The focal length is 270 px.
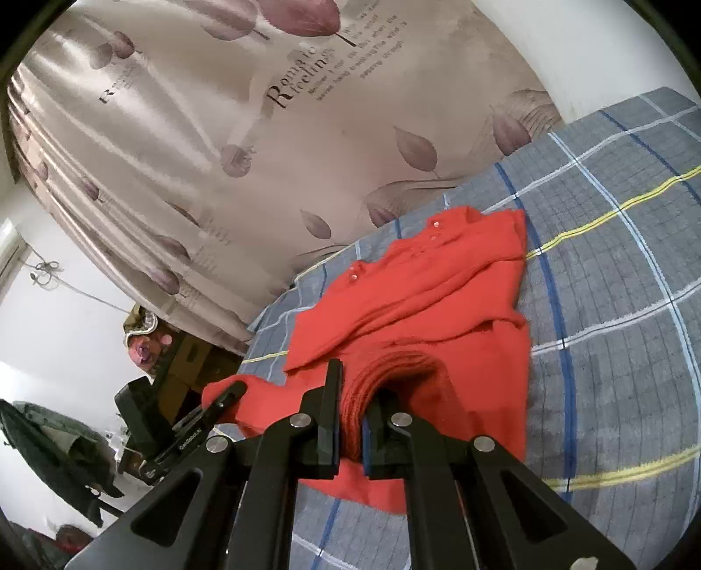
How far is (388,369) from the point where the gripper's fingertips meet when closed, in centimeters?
3.3

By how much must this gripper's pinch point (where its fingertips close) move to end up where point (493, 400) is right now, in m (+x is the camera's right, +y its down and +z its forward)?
(0.102, 0.037, 0.034)

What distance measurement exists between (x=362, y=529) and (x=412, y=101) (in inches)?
19.64

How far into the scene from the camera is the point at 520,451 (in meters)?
0.13

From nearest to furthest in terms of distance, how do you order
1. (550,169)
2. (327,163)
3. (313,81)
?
(550,169), (313,81), (327,163)

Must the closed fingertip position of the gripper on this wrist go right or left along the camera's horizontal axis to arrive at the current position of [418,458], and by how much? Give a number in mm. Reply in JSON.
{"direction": "right", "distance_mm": 17}

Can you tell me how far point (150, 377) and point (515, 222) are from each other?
1567 millimetres

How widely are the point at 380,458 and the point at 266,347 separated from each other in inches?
25.27

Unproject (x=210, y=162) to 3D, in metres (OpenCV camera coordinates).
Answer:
(-0.300, -0.291, 0.472)

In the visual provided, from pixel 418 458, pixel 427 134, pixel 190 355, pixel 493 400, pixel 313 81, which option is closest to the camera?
pixel 418 458

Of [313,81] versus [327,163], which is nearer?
[313,81]

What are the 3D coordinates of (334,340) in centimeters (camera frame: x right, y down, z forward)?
(-2.1, 6.0, 37.3)

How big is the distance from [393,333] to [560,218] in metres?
0.23

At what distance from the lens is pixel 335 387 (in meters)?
0.10

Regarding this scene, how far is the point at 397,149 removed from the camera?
0.37m

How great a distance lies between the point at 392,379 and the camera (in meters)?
0.10

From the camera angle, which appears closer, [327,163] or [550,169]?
[550,169]

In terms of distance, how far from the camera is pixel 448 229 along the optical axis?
0.32m

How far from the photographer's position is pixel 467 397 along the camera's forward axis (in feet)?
0.61

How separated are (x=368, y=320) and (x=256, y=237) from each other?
42.2cm

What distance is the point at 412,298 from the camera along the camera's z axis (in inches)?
11.81

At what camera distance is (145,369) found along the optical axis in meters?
1.06

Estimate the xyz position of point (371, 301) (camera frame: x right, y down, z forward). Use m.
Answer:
(0.029, 0.005, 0.353)

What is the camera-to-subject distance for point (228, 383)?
1.013ft

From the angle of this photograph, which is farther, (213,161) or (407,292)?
(213,161)

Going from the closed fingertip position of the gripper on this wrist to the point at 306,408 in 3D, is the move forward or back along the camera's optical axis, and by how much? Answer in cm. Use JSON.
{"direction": "back", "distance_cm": 3.9}

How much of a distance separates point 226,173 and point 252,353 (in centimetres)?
49.3
